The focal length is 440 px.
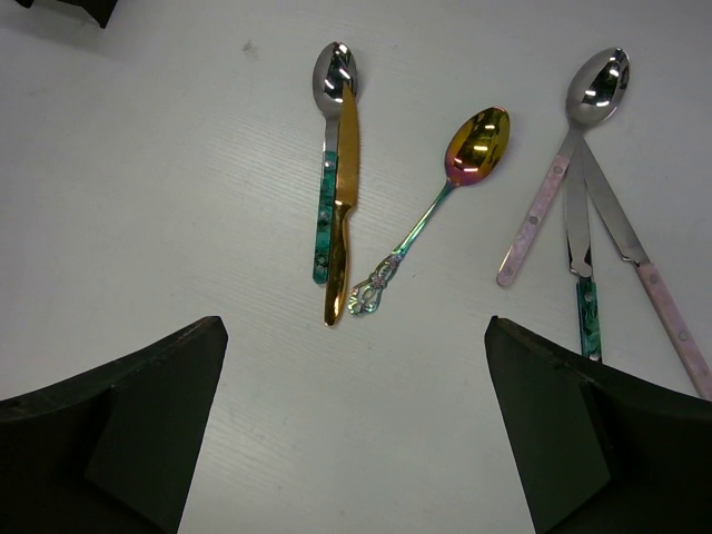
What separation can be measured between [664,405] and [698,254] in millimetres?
340

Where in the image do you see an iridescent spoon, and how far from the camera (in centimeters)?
(476, 147), 34.7 centimeters

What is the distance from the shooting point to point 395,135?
385mm

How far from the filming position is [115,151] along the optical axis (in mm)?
424

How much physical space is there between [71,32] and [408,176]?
391mm

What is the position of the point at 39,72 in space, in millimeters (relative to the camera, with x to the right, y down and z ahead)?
(-327, -201, 453)

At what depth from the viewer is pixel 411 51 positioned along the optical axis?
39.6cm

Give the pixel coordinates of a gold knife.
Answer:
(345, 178)

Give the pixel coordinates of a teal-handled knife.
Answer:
(580, 239)

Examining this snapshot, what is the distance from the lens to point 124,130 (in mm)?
427

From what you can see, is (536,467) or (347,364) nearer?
(536,467)

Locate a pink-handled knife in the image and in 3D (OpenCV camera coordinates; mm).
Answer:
(659, 292), at (232, 20, 328)

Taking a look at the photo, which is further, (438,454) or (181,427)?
(438,454)

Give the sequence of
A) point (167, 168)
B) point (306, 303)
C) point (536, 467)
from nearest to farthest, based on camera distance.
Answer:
point (536, 467), point (306, 303), point (167, 168)

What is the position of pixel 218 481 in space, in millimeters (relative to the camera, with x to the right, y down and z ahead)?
(-110, 177, 358)

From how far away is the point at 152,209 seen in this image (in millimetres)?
408

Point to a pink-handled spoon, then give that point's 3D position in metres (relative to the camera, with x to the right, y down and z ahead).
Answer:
[551, 195], at (0.160, -0.056, 0.350)

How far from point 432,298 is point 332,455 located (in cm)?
14.9

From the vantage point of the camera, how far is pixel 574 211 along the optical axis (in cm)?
35.0

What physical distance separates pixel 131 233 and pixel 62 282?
0.08m

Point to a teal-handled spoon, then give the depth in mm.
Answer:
[324,211], 374 mm

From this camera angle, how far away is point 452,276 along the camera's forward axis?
358mm

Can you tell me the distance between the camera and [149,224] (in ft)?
1.33
